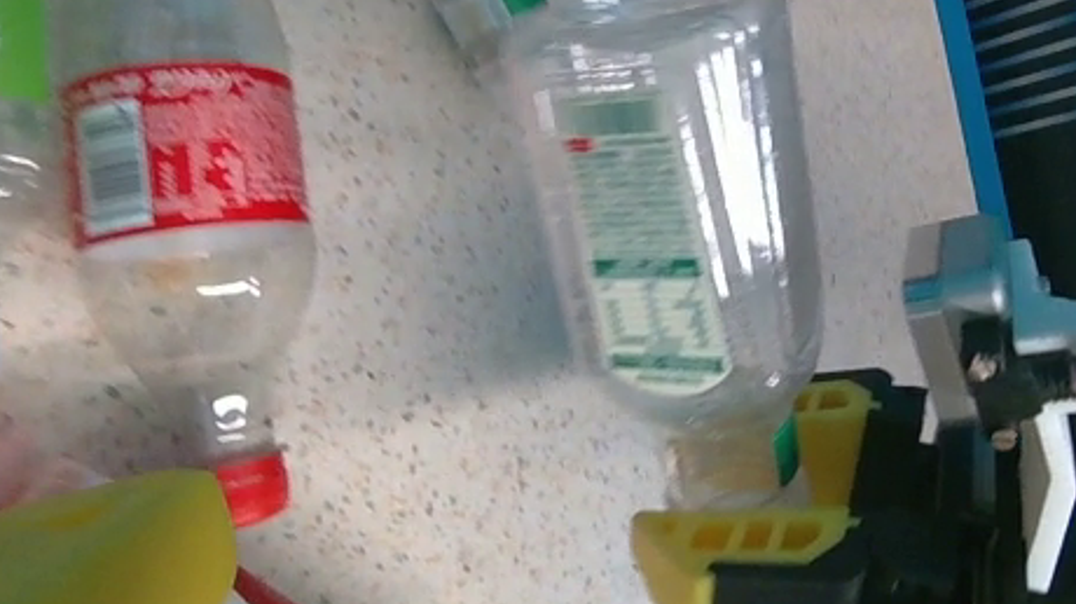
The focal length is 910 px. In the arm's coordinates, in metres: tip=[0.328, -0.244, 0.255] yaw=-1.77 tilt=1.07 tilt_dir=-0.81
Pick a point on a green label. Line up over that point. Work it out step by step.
Green label: pixel (667, 214)
Where the gripper would land: (62, 502)
Offset right in the image ≈ 0.064 m
Offset up in the image ≈ 0.062 m
Image right, in the arm's axes = (cos(yaw), sin(yaw)) = (cos(-1.77), sin(-1.77)) = (-0.198, -0.980)
Image up, in the arm's axes = (-sin(yaw), cos(yaw)) = (0.980, -0.198)
Move = offset right × image right + offset up × image up = 0.064 × (-0.198, -0.980) + 0.062 × (0.980, -0.198) = (0.048, -0.075) m
Goal = tip + move = (0.328, -0.244) + (0.048, -0.075) = (0.376, -0.319) m
Distance to move = √(0.048² + (-0.075)²) = 0.089 m
Lined up already (within 0.02 m)? 0.089 ≥ 0.02, so no
